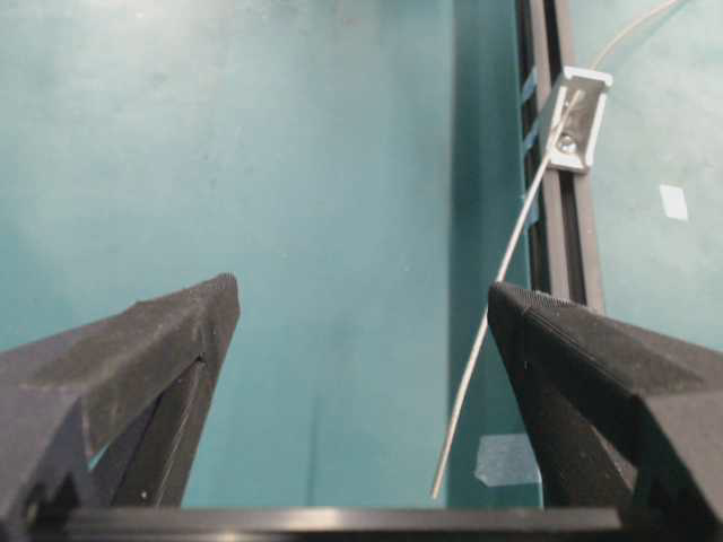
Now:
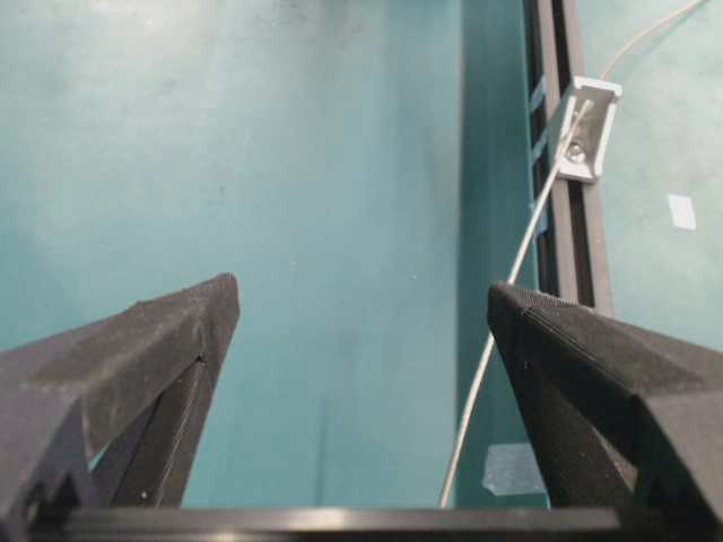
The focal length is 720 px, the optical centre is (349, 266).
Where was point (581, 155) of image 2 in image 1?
[572, 145]
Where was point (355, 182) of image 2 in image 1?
[346, 174]
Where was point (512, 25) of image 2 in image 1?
[503, 16]
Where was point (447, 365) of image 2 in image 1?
[439, 356]
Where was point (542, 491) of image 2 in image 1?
[535, 483]
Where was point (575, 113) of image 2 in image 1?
[566, 103]
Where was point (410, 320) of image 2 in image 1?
[402, 312]
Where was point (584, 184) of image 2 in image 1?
[575, 175]
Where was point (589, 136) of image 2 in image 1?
[580, 126]
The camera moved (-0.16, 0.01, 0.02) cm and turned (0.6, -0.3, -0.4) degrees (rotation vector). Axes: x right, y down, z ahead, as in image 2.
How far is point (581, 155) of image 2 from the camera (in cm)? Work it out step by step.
In image 1: (572, 145)
Lens distortion: small
Without the rotation = (572, 145) rotated by (-0.6, 0.3, 0.4) degrees = (577, 154)
Shift in x = 577 - 581 = -4 px, too small to triangulate
Depth by eye ≈ 28.7 cm
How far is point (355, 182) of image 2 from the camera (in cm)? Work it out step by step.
In image 1: (346, 174)
Lens distortion: small
Without the rotation = (346, 174) rotated by (-0.6, 0.3, 0.4) degrees = (350, 182)
Shift in x = 350 - 355 = -5 px, too small to triangulate
Depth by eye ≈ 31.6 cm
